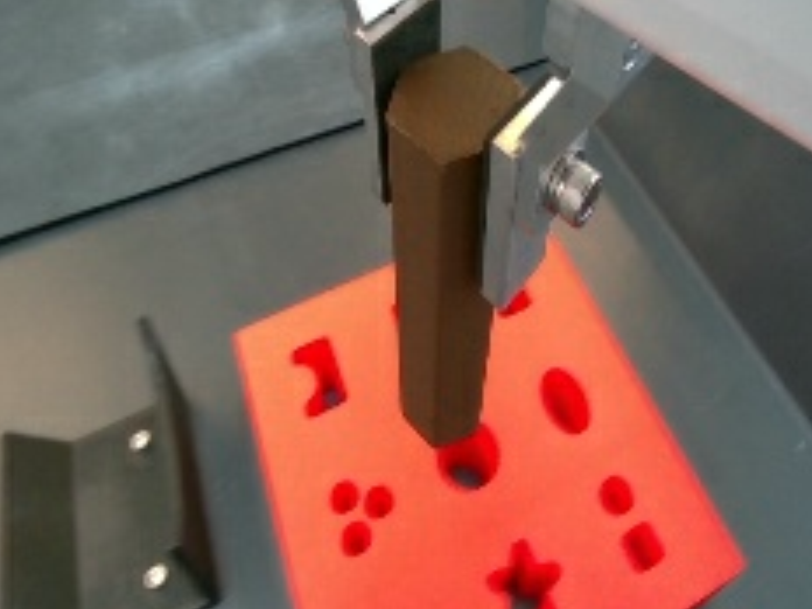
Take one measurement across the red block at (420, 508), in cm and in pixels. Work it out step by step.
Actual size ~ 22.7 cm
Edges: (291, 583), (640, 382)
Size in pixels = sqrt((640 - 291)**2 + (583 - 382)**2) = 403 px
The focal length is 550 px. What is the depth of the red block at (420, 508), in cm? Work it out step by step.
Distance from the camera = focal length * actual size / size in pixels = 550 * 22.7 / 403 = 31.0 cm
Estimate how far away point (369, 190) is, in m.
0.487
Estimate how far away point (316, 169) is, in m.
0.498
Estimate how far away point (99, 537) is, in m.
0.339
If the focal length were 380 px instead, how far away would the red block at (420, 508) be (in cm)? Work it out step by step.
Distance from the camera = focal length * actual size / size in pixels = 380 * 22.7 / 403 = 21.4 cm
